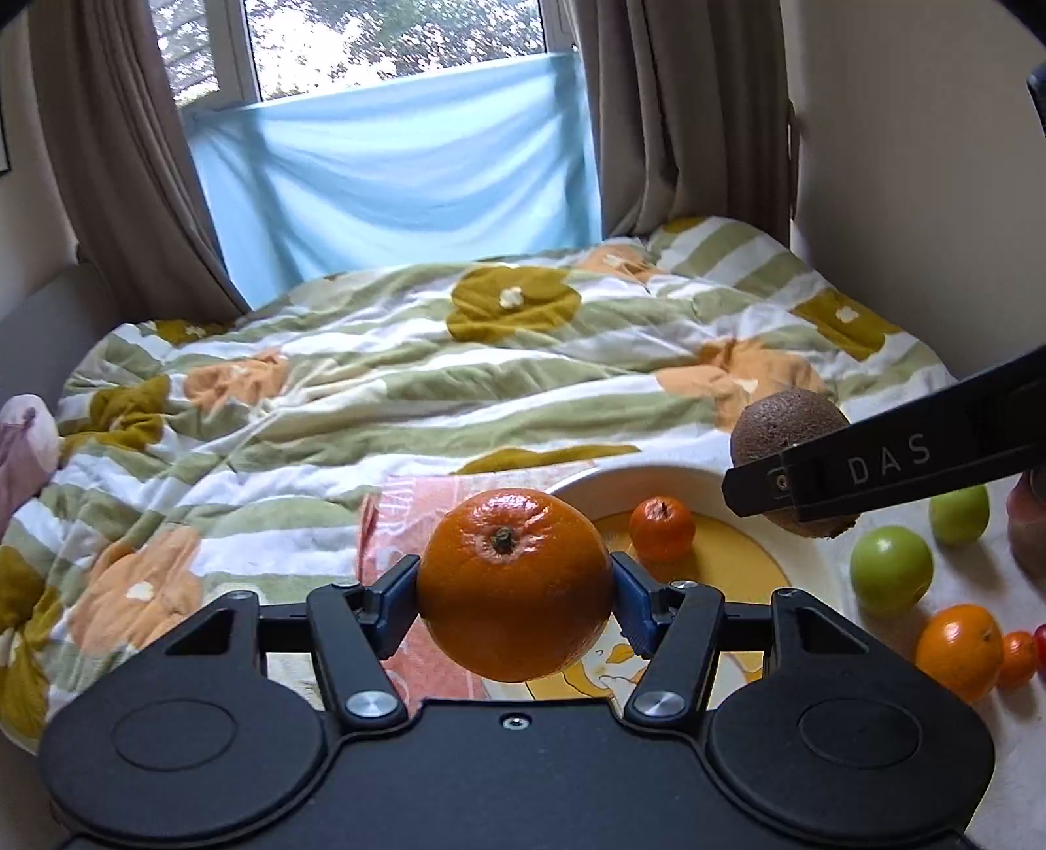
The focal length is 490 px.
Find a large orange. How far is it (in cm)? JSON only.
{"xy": [514, 577], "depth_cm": 11.7}
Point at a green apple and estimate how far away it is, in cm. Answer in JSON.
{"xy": [891, 561], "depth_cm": 20.2}
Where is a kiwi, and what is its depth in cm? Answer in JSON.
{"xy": [782, 420], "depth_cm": 15.6}
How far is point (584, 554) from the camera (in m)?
0.122
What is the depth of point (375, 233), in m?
1.308
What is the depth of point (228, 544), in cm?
59.8
